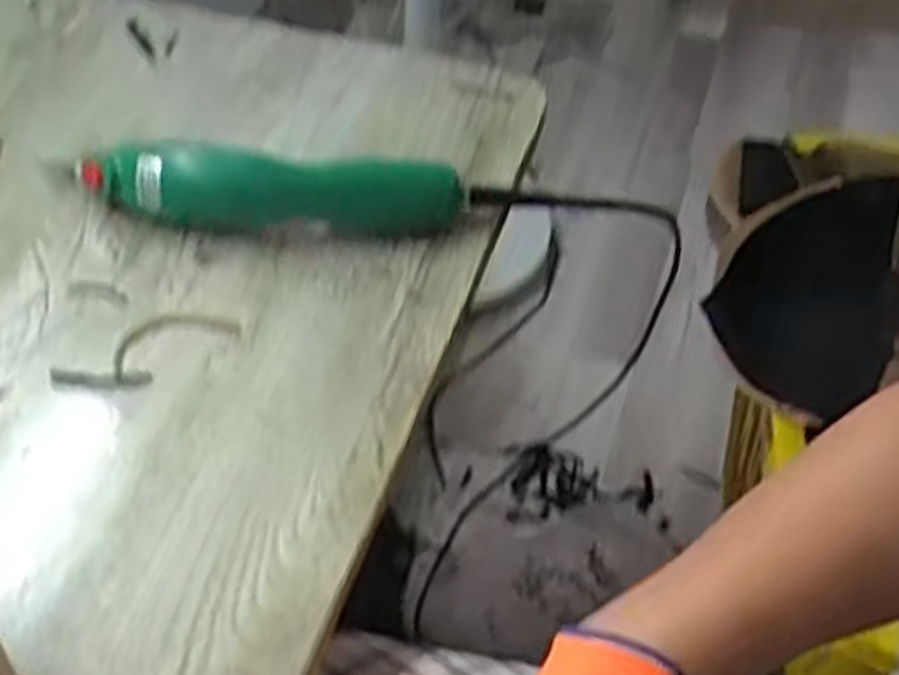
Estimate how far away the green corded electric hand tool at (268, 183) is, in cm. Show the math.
Opposite edges: (71, 175), (464, 207)
Physical span across the view ~ 22.4 cm
Span in the image = sqrt((464 - 71)**2 + (207 - 175)**2) = 394 px
Focal length ~ 1100 px
Depth = focal length * physical span / span in the image = 1100 * 22.4 / 394 = 62.5 cm
